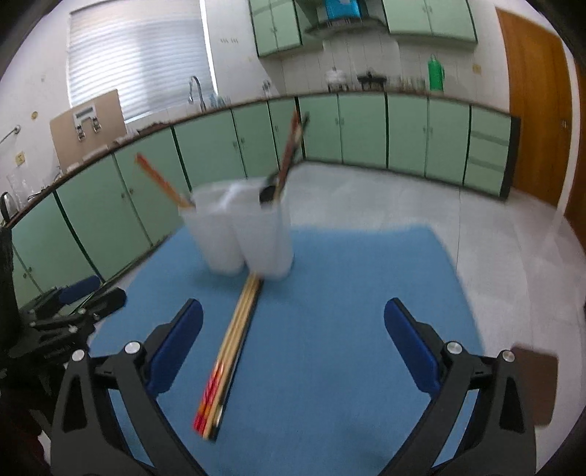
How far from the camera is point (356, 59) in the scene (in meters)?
1.807

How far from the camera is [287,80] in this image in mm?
2455

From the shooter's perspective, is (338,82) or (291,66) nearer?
(338,82)

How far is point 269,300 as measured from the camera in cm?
29.6

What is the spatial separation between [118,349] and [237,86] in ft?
8.457

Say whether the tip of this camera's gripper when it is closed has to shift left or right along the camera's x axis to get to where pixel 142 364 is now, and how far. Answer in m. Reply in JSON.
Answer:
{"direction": "left", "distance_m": 0.055}

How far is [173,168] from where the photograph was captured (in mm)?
1300

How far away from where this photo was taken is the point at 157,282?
351mm

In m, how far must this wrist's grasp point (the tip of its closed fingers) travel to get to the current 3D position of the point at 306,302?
0.165

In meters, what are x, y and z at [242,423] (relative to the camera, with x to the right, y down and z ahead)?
(-0.052, 0.184, 0.164)

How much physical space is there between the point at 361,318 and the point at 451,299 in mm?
133

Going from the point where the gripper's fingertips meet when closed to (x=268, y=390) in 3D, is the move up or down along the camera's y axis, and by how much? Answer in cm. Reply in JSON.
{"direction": "down", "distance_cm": 12.1}

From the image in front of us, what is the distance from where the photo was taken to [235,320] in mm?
270

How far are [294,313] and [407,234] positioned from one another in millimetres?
252

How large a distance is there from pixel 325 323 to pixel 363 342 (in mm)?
52

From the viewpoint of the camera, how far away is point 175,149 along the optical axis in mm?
1264

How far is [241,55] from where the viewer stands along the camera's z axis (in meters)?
1.846

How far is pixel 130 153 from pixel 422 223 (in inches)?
72.85

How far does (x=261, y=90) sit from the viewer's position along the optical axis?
2259 mm

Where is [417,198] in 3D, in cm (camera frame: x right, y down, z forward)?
(92.9, -30.7, 149.3)

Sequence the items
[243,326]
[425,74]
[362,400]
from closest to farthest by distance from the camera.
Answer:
[362,400] < [243,326] < [425,74]

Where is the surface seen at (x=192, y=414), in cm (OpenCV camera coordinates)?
(-11.1, 19.0, 16.9)

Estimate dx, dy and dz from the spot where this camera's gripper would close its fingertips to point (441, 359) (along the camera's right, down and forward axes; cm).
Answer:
(5.1, 0.6, -7.1)

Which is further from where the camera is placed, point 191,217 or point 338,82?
point 338,82

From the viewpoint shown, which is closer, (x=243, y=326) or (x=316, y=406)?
(x=316, y=406)

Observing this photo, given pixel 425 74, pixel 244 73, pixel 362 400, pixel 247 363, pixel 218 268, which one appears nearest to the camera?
pixel 362 400

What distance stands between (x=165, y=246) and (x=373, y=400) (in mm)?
480
